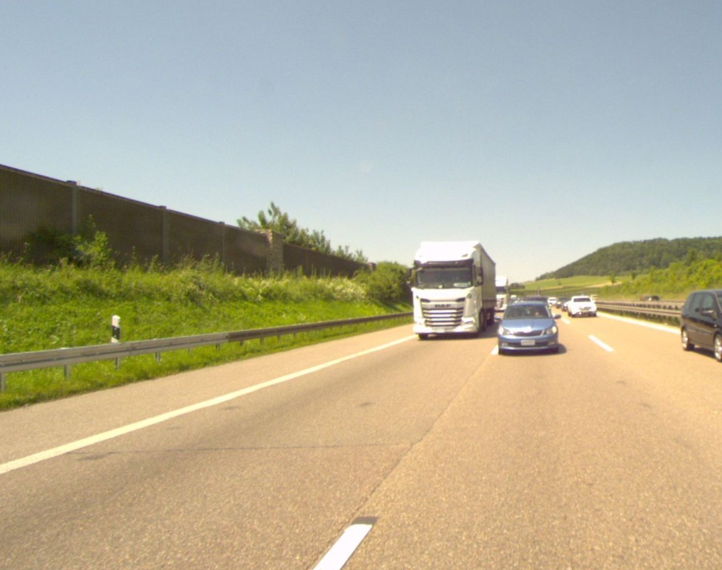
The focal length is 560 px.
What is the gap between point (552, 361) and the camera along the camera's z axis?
13422 millimetres

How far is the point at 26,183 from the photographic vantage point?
21.3m

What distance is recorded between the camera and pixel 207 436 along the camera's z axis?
8116mm

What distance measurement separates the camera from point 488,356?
1578cm

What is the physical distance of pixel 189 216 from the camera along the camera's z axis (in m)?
29.6

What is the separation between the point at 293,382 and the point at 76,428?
4.22 metres

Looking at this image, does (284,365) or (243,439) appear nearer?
(243,439)

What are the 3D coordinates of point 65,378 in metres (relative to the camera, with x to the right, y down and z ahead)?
(-5.26, 1.83, 13.00)

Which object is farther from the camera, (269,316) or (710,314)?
(269,316)

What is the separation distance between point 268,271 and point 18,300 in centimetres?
1979

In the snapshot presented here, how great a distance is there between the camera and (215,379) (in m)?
14.2

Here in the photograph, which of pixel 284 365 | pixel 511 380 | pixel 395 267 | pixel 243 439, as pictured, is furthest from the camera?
pixel 395 267

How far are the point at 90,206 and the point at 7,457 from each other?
56.6ft

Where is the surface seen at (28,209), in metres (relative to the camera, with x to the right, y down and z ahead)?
(-9.51, -2.25, 21.41)

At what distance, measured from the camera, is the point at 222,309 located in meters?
25.9

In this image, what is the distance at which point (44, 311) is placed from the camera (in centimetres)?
1832

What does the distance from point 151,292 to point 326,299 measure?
16636 mm

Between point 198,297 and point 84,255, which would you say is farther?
point 198,297

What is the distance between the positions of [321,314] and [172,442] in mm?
26329

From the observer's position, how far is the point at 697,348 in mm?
12102

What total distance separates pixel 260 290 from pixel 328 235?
90.9 ft

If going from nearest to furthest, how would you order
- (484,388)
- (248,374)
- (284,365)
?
1. (484,388)
2. (248,374)
3. (284,365)

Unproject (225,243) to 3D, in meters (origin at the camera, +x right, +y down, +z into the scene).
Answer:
(-6.31, -2.08, 32.91)
